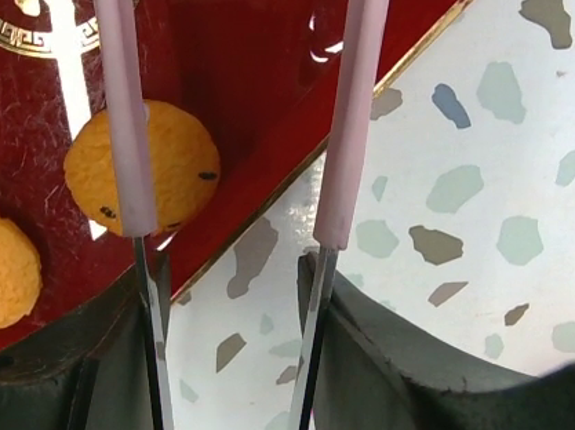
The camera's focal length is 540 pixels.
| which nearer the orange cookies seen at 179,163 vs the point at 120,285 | point at 120,285 |
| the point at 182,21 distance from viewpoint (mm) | 138 |
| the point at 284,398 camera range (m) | 0.20 |
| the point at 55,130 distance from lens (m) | 0.15 |
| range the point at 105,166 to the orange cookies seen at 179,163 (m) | 0.02 |
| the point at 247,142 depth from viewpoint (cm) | 16 |
